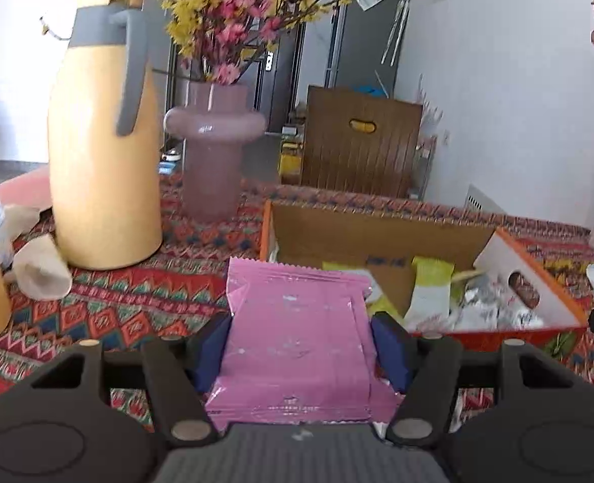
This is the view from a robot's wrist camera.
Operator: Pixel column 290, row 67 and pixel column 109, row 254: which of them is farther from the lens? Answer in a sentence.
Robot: Pixel column 290, row 67 is more distant.
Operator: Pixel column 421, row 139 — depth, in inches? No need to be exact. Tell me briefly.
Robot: 88 in.
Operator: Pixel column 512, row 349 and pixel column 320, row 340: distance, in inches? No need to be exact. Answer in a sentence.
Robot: It comes to 3 in.
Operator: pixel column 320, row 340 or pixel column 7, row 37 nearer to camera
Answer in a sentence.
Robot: That would be pixel column 320, row 340.
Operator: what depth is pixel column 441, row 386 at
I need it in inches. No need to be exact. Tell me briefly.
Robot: Roughly 3 in.
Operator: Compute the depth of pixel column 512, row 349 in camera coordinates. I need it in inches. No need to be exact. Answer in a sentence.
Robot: It's roughly 3 in from the lens.
